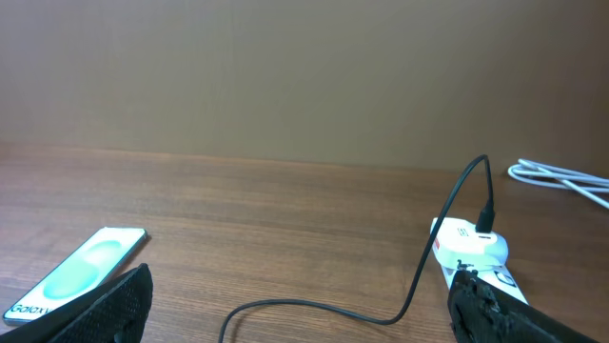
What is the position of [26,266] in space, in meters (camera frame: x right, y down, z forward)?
(-0.325, 0.113, 0.362)

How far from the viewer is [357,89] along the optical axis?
57.5 cm

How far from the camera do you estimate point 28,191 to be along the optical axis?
52.1cm

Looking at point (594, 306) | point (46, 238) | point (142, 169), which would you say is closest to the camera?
point (594, 306)

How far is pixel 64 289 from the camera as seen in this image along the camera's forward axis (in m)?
0.32

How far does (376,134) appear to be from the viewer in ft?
1.99

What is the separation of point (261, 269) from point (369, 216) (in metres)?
0.19

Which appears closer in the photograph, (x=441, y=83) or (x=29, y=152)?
(x=441, y=83)

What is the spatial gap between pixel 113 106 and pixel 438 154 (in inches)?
26.85

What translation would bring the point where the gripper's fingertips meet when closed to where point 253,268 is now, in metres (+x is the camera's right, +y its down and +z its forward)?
(-0.056, 0.080, 0.270)

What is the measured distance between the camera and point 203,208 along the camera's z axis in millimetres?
483

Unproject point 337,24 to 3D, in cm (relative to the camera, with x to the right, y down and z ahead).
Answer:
(6.2, -25.3, 53.3)

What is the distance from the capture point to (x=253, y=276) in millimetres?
352

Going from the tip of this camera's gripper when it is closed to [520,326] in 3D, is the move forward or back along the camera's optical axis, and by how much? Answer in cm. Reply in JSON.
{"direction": "back", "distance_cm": 3.0}

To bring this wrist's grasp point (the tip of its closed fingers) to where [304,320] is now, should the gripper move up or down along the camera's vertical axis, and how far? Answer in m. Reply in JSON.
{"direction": "down", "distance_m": 0.111}

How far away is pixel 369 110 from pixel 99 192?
0.50 metres

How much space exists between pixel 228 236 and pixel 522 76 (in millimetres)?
555

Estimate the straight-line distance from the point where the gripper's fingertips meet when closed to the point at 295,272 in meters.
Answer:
0.28

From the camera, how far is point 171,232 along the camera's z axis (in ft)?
1.39

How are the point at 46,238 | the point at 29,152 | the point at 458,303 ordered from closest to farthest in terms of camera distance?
the point at 458,303 < the point at 46,238 < the point at 29,152

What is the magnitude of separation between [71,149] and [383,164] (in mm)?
697

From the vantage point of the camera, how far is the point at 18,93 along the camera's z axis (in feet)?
2.21

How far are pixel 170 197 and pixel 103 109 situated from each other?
0.32 meters

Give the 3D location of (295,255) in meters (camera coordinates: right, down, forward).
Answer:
(-0.007, 0.106, 0.386)

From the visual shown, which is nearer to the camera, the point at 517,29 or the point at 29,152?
the point at 517,29

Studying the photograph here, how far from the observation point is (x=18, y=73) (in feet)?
2.14

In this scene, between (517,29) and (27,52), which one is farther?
(27,52)
